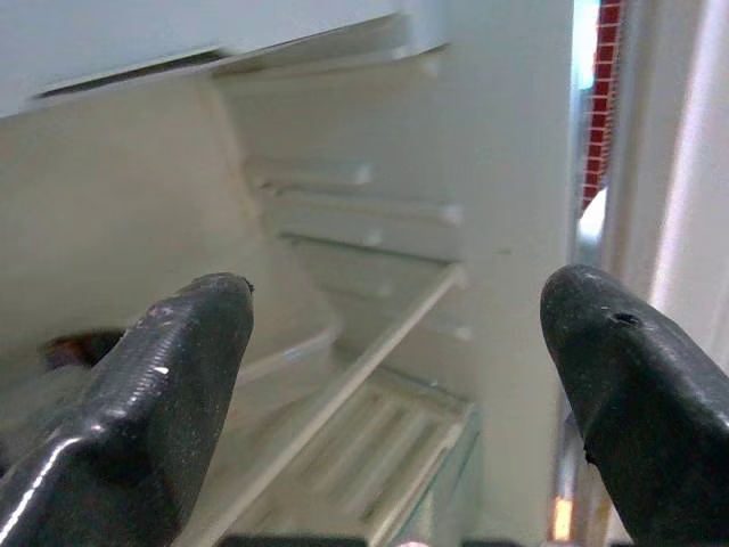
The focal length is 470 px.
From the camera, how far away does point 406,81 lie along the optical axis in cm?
33.8

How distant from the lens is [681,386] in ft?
0.19

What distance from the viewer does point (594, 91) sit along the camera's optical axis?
0.28 meters

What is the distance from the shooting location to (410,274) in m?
0.44

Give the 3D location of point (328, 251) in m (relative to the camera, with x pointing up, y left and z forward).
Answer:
(0.023, 0.043, 0.488)

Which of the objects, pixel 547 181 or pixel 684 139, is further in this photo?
pixel 547 181

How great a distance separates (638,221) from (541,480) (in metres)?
0.34

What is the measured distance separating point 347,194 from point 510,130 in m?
0.17

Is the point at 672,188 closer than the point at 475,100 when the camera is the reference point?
Yes

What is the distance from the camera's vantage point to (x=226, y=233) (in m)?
0.50

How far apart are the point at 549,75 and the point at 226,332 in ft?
0.92

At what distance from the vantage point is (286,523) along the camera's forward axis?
0.39 metres

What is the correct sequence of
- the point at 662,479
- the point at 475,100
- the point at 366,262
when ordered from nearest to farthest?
the point at 662,479
the point at 475,100
the point at 366,262

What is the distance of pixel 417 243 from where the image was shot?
0.42 metres

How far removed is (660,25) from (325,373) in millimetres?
272

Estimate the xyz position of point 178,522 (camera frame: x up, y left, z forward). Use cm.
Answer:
(-3.8, 2.9, 7.0)

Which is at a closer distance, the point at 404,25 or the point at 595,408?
the point at 595,408

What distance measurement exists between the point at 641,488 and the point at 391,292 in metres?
0.40

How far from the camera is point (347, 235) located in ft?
1.51

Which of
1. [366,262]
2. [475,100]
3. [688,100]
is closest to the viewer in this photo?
[688,100]

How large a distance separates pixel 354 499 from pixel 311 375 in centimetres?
16.9

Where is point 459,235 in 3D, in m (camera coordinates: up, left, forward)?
(0.031, -0.075, 0.388)

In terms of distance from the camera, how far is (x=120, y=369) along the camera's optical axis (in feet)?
0.20
